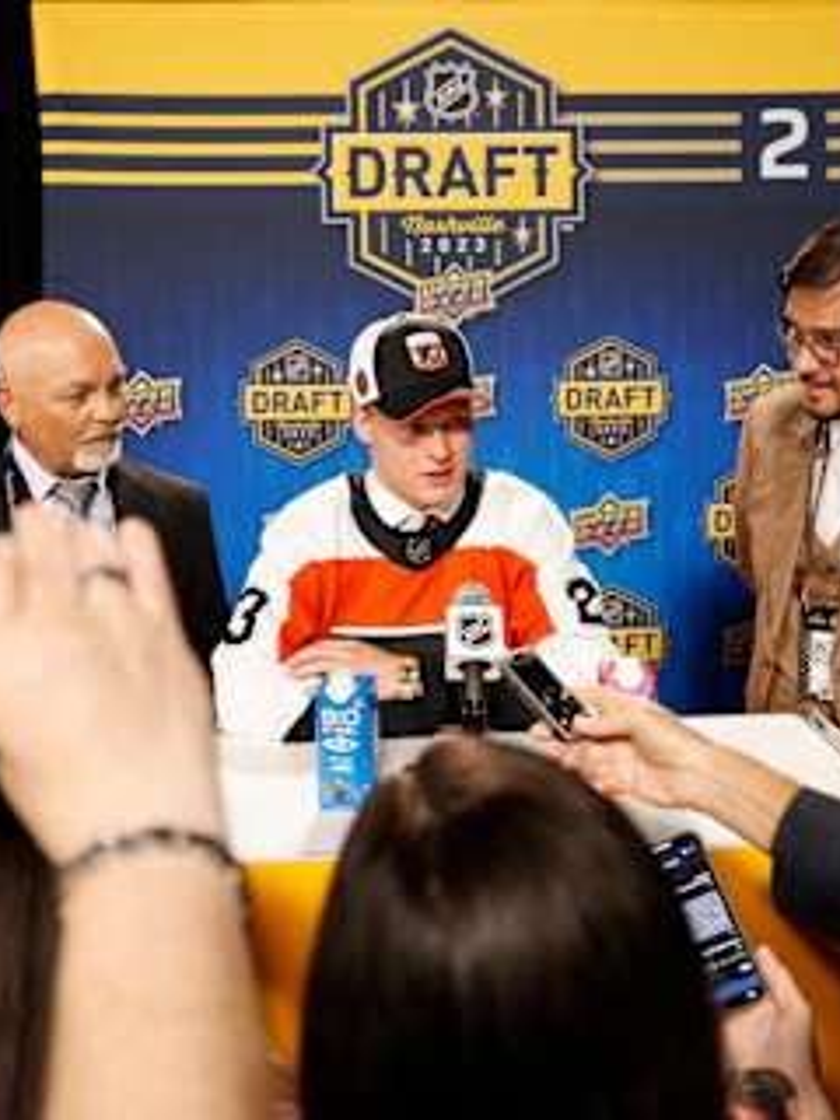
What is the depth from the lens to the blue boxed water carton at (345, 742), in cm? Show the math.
Opposite edges: (344, 670), (349, 814)
Real size across the line of sight ≈ 17.7 cm
Size in the image = sqrt((349 - 344)^2 + (814 - 670)^2) = 144 px
Focal length ≈ 1600 px
Depth = focal length * real size / size in the image = 1600 * 17.7 / 144 = 196.7 cm
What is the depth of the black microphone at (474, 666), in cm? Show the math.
Opposite edges: (475, 583), (475, 732)
Real size across the line of sight ≈ 21.2 cm
Size in the image = 732 - 583 = 149 px
Depth = focal length * real size / size in the image = 1600 * 21.2 / 149 = 227.7 cm
